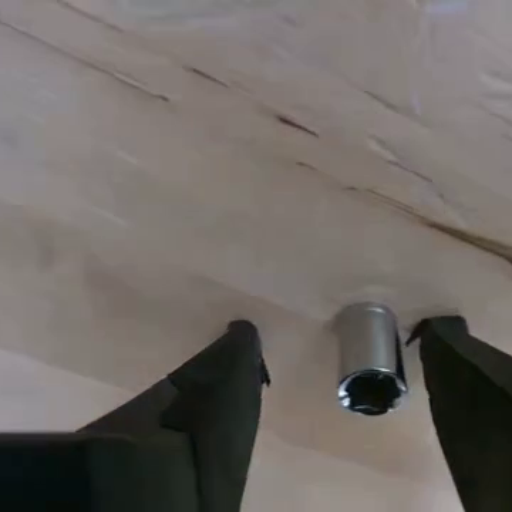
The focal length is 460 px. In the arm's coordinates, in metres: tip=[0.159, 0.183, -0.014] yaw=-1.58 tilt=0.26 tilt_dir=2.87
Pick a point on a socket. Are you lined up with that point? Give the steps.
Socket: pixel (370, 360)
Spot straight below the gripper: (348, 335)
Error right in the image ≈ 0.004 m
Error up in the image ≈ 0.010 m, after correcting for the viewing angle (in raw pixels, the point is below the landing spot)
Image right, in the arm's axes = (cos(yaw), sin(yaw)) = (cos(-1.58), sin(-1.58)) = (-0.009, -1.000)
Image up, in the arm's axes = (-sin(yaw), cos(yaw)) = (1.000, -0.009)
Move = error right × image right + error up × image up = 0.004 × (-0.009, -1.000) + 0.010 × (1.000, -0.009) = (0.010, -0.004) m
Goal = tip + move = (0.159, 0.183) + (0.010, -0.004) = (0.169, 0.179) m
Length of the move = √(0.010² + (-0.004)²) = 0.011 m
Lined up (within 0.02 m)? 0.011 < 0.02, so yes
